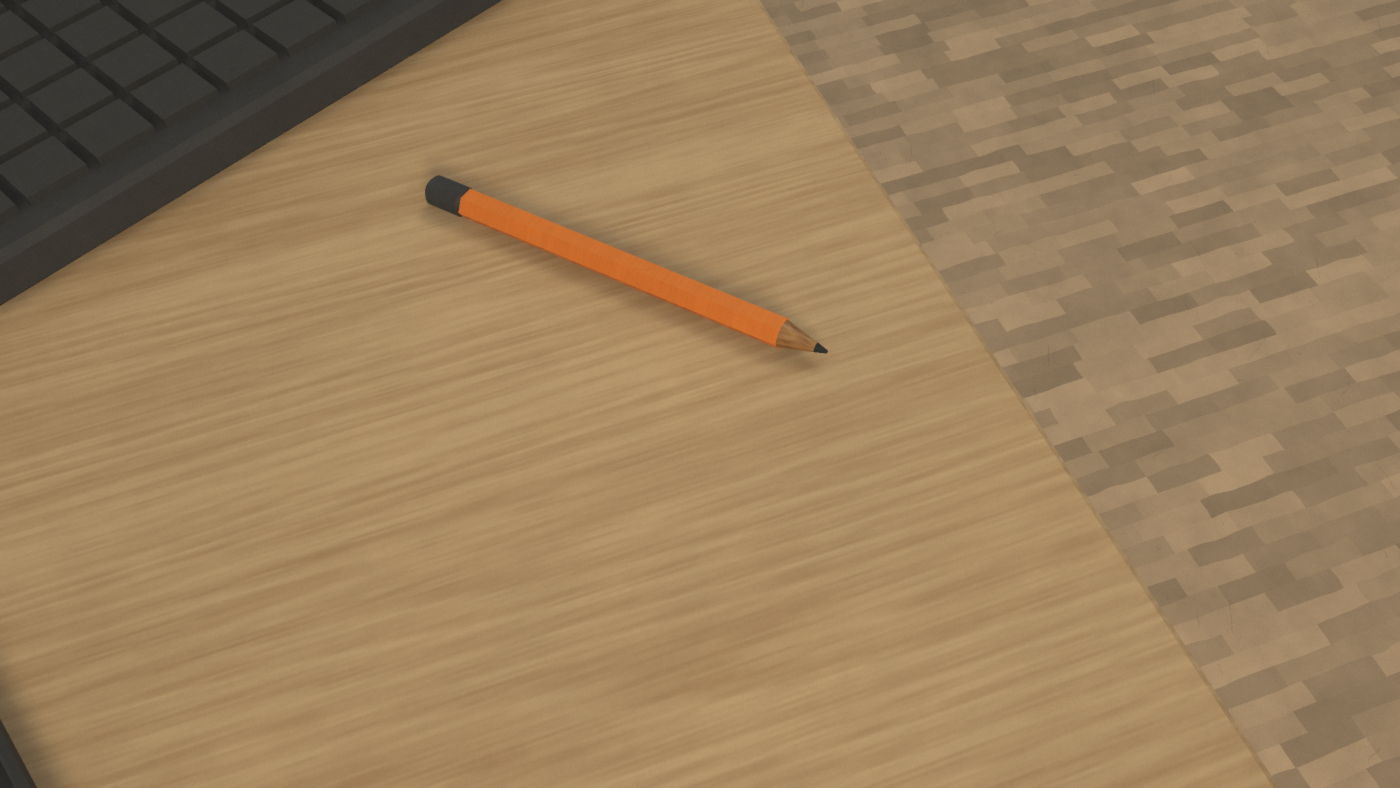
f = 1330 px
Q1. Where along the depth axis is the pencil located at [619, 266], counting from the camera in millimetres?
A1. 312

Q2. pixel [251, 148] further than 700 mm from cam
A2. No.

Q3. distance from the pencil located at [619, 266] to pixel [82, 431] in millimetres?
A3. 126

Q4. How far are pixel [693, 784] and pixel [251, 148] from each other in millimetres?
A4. 209

